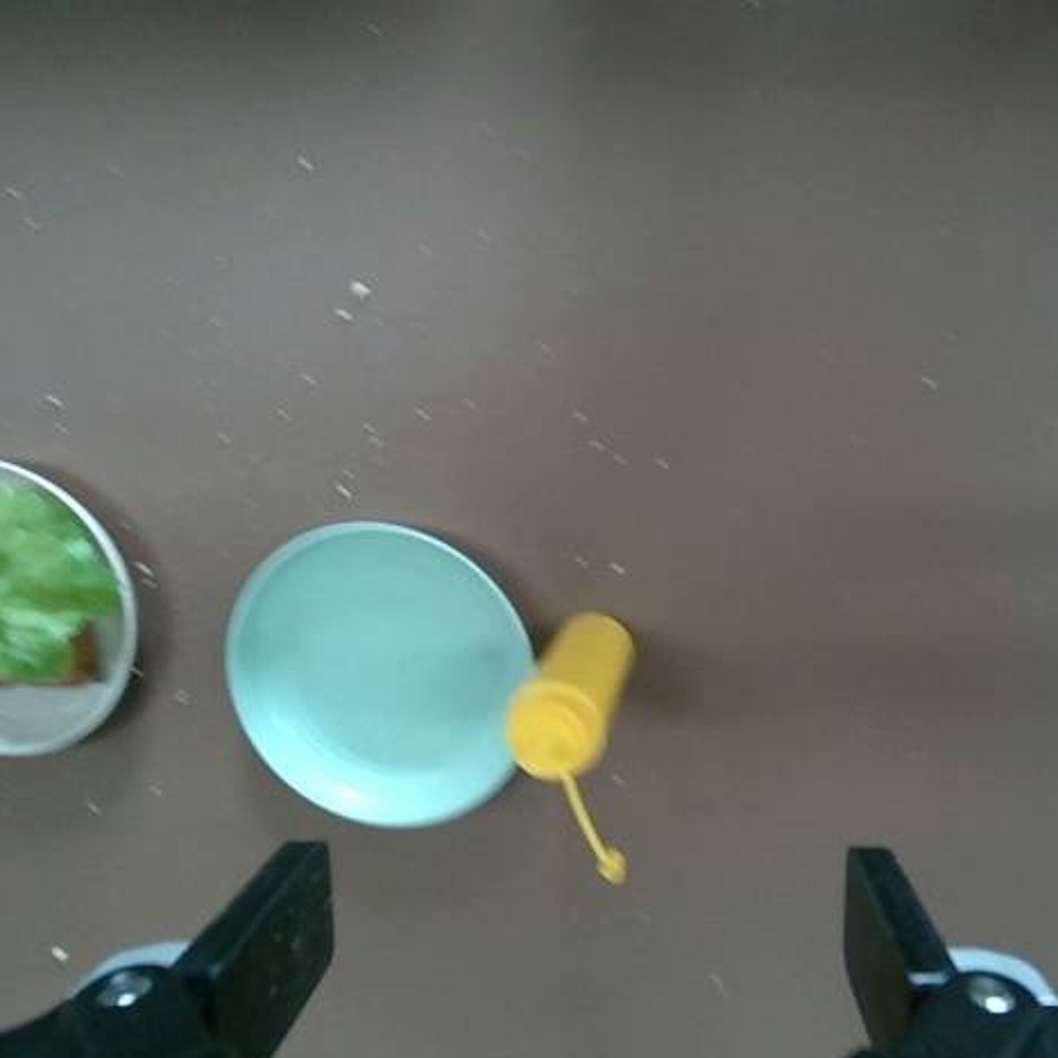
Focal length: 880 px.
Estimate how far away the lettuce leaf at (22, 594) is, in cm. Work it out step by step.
Actual span ≈ 12.4 cm
Endpoints: (22, 488), (22, 680)
Span in pixels = 680 - 488 = 192 px
Depth = focal length * actual span / span in pixels = 880 * 12.4 / 192 = 56.8 cm
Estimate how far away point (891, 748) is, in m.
0.55
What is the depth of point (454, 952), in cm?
61.2
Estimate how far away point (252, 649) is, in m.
0.56
